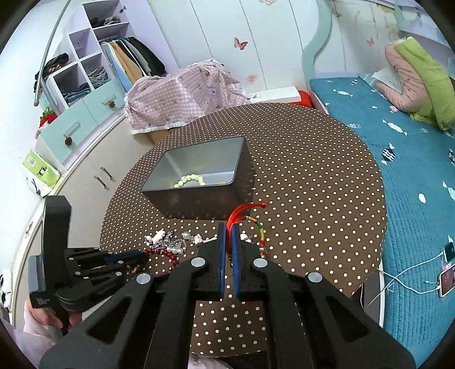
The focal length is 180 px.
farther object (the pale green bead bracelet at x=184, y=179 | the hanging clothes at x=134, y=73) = the hanging clothes
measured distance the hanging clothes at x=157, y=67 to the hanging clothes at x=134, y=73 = 29 centimetres
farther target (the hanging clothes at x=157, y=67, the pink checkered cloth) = the hanging clothes
